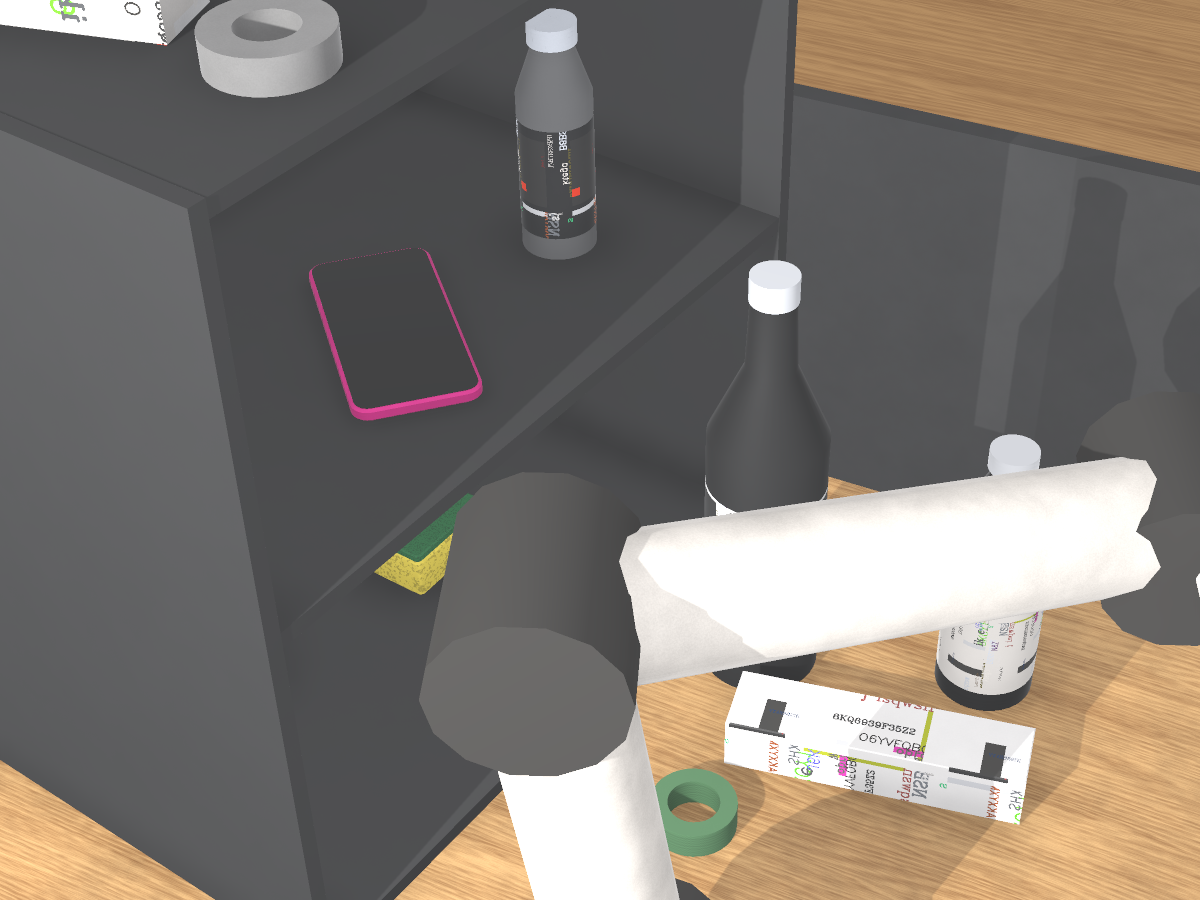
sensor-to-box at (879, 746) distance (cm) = 118.5
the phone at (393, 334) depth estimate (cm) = 113.6
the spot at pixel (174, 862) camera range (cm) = 116.0
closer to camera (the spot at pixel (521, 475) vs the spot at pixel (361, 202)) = spot at pixel (521, 475)
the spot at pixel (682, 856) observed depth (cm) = 117.1
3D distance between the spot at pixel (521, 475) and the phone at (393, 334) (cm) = 33.8
